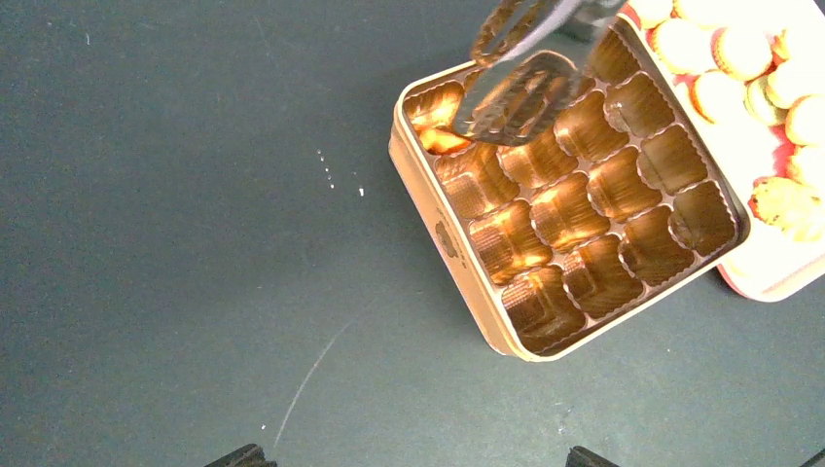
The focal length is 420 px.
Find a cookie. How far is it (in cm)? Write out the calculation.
Pixel: (743, 57)
Opposite edges: (713, 53), (771, 53)
Span in the image = 771 − 713 = 58 px
Real span ≈ 4.9 cm
Depth = focal length × real span ÷ span in the image = 420 × 4.9 ÷ 58 = 35.5 cm
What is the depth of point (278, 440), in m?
0.257
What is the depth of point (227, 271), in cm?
27.3
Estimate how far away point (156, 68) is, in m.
0.294
